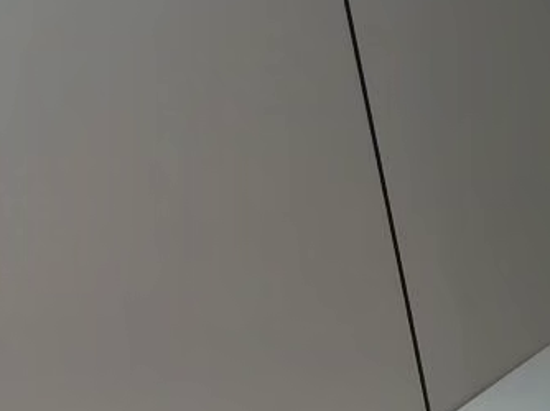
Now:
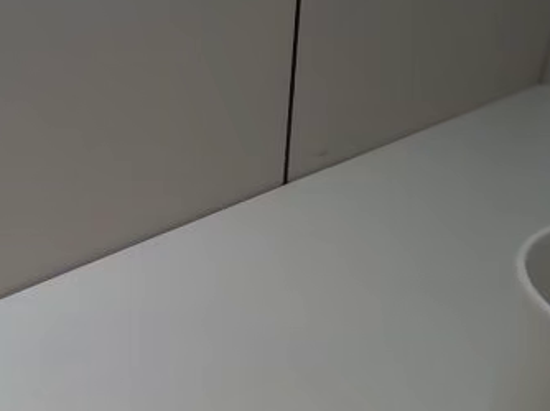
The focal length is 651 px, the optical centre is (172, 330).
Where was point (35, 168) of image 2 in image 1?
out of view
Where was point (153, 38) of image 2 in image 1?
[278, 345]
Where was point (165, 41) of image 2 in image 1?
[288, 344]
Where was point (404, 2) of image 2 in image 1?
[503, 238]
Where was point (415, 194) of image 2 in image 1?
out of view
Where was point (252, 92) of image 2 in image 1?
[378, 359]
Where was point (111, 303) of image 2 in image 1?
out of view
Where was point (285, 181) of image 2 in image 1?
out of view
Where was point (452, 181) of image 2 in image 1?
out of view
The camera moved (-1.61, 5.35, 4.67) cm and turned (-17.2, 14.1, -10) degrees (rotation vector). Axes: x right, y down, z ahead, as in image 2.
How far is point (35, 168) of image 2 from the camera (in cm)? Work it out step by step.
Same point in image 1: out of view, so can't triangulate
Depth by eye ≈ 36.3 cm
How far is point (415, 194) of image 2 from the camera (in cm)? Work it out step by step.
Same point in image 1: out of view, so can't triangulate
Depth by eye ≈ 49.3 cm
